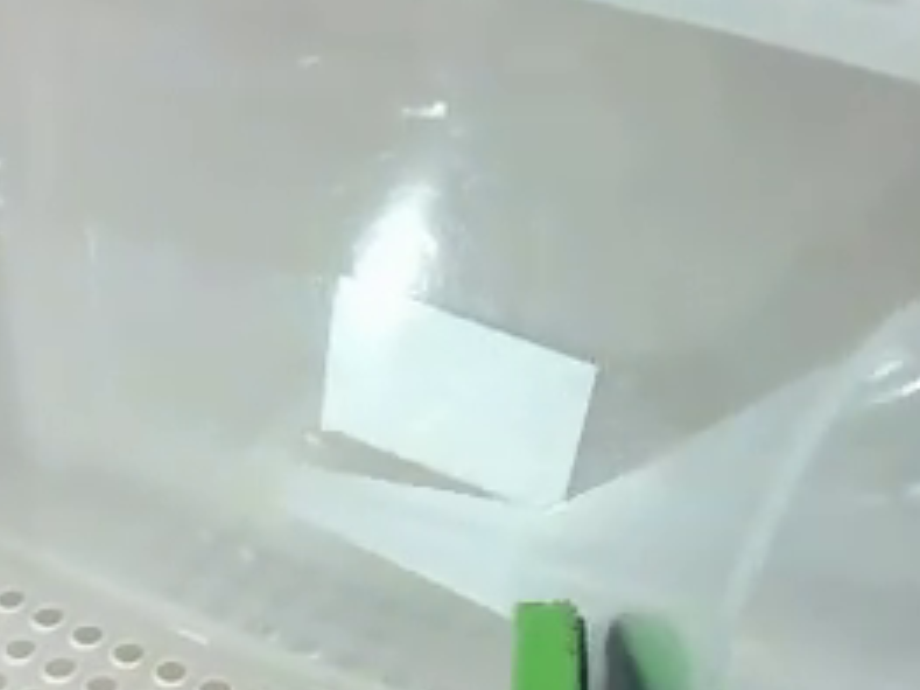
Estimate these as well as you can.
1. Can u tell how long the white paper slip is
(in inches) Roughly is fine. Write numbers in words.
two inches
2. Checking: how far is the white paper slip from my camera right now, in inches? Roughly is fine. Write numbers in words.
nine inches
